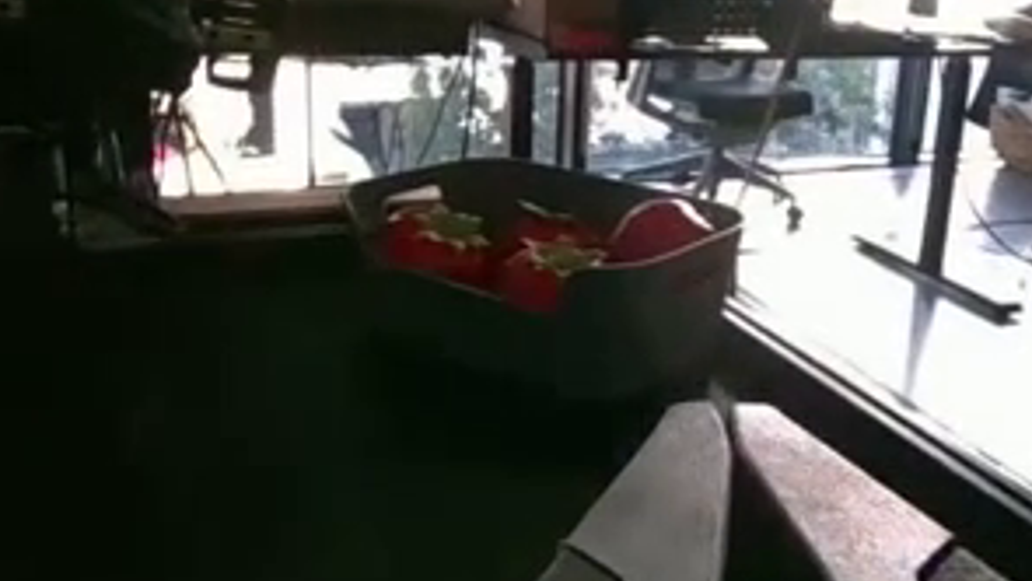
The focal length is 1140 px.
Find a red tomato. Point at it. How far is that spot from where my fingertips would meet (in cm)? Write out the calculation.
Where the fingertips would meet: at (743, 454), depth ≈ 10.9 cm
Red tomato: at (662, 225), depth ≈ 60.8 cm
Forward = object depth − fingertip depth = 60.8 − 10.9 = 49.9 cm
Right of the fingertips ≈ 0.6 cm
Down from the fingertips ≈ -3.7 cm
Total distance = √(forward² + right² + down²) = √(49.9² + 0.6² + (-3.7)²) = 50.0 cm
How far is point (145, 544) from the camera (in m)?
0.43
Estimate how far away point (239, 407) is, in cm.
54.5
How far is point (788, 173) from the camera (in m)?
4.31
